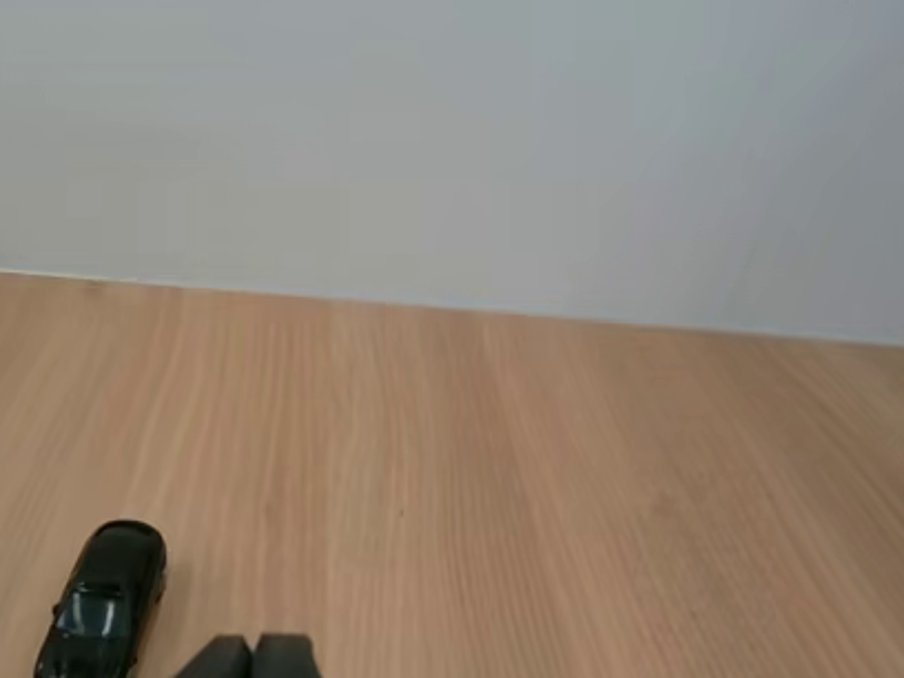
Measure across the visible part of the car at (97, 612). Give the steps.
True size ~ 2.7 cm
Endpoints: (60, 600), (144, 628)
Size in pixels = sqrt((144 - 60)**2 + (628 - 600)**2) = 89 px
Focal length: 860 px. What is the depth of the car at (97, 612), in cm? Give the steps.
Depth = focal length * true size / size in pixels = 860 * 2.7 / 89 = 26.1 cm
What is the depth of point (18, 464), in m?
0.340
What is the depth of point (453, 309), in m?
0.488
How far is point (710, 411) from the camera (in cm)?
42.8
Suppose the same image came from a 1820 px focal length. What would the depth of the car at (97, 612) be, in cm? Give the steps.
Depth = focal length * true size / size in pixels = 1820 * 2.7 / 89 = 55.2 cm
